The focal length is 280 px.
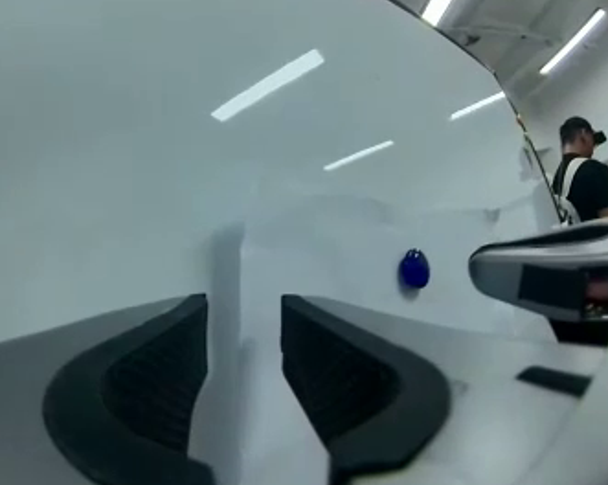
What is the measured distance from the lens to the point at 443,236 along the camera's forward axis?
0.261m

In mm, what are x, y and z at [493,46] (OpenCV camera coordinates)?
(3164, -2776, 3352)

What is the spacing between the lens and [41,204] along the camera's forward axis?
93mm

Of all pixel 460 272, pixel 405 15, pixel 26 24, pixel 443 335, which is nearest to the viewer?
pixel 26 24

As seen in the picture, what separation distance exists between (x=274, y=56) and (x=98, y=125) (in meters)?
0.154

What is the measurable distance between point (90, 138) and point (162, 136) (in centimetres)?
3.9

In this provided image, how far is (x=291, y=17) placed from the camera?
8.65 inches

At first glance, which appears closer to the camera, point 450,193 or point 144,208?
point 144,208

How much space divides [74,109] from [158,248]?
0.090 metres

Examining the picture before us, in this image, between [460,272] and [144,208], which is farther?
[460,272]

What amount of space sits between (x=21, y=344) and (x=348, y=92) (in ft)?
0.955

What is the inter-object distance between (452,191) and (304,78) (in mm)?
205

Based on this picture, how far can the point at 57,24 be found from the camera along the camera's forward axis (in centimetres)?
9.4

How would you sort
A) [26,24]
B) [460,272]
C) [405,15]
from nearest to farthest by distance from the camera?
[26,24] < [460,272] < [405,15]

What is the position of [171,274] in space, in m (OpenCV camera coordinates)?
(-0.062, 0.018, 0.125)

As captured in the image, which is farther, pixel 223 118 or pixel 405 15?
pixel 405 15

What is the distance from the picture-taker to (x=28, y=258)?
0.289 feet

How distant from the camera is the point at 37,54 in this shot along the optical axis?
0.290 feet

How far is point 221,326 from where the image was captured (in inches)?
5.32

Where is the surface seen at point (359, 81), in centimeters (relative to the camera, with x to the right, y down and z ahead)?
(6.2, -15.7, 25.0)

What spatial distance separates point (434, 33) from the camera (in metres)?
0.499

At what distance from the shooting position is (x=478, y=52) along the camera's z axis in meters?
3.451

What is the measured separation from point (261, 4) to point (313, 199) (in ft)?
0.668
